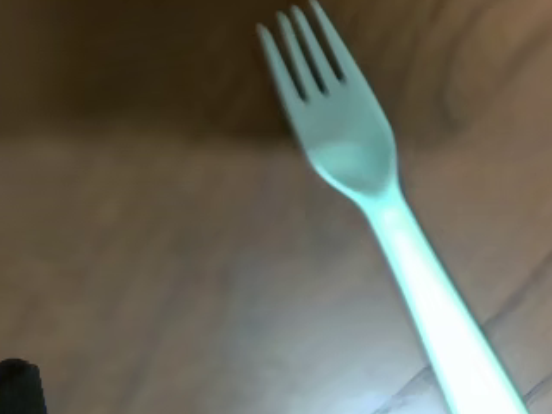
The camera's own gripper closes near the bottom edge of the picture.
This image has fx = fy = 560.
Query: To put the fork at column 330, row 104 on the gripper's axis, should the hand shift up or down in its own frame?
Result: Up.
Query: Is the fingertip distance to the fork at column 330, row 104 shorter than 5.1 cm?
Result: No.
